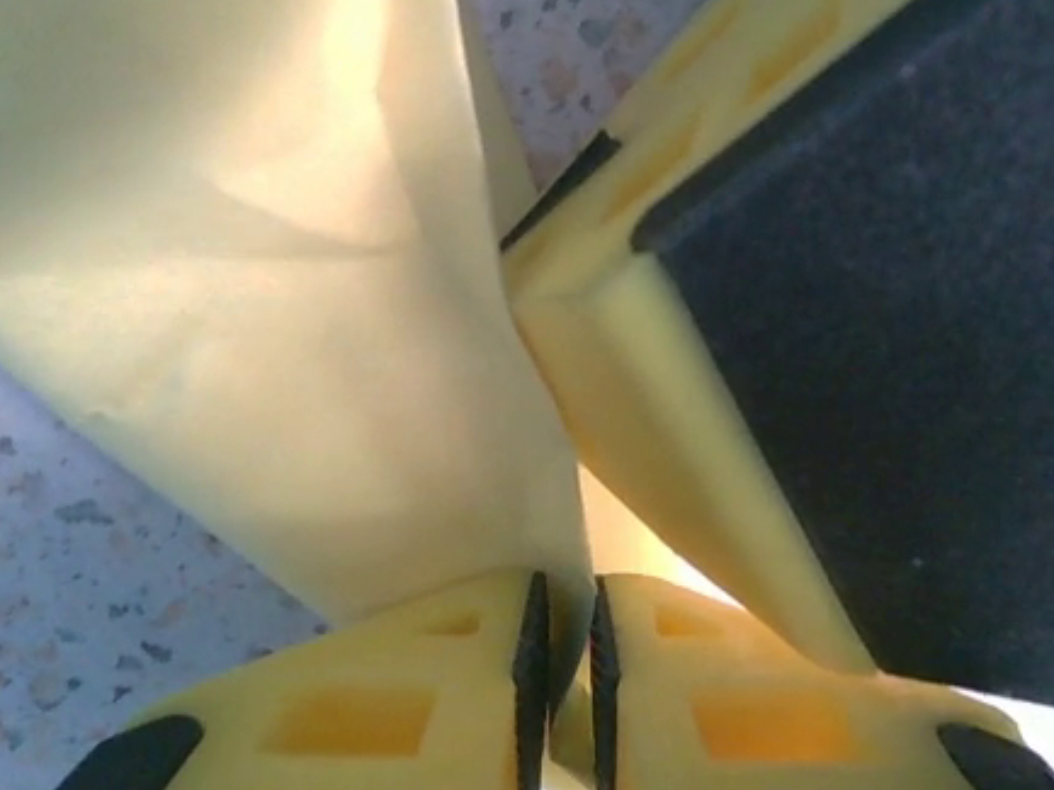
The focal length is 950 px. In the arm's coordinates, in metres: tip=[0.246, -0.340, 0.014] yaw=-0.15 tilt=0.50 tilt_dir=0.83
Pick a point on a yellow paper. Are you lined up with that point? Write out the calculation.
Yellow paper: pixel (127, 74)
Where the gripper would land: (568, 621)
Offset right in the image ≈ -0.039 m
Offset up in the image ≈ 0.052 m
Image right, in the arm's axes = (cos(yaw), sin(yaw)) = (cos(-0.15), sin(-0.15)) = (0.989, -0.149)
Image up, in the arm's axes = (-sin(yaw), cos(yaw)) = (0.149, 0.989)
Move = offset right × image right + offset up × image up = -0.039 × (0.989, -0.149) + 0.052 × (0.149, 0.989) = (-0.031, 0.057) m
New position = tip + move = (0.246, -0.340) + (-0.031, 0.057) = (0.215, -0.283) m
Distance to move = √((-0.031)² + 0.057²) = 0.065 m
Lined up (within 0.02 m)? 0.065 ≥ 0.02, so no
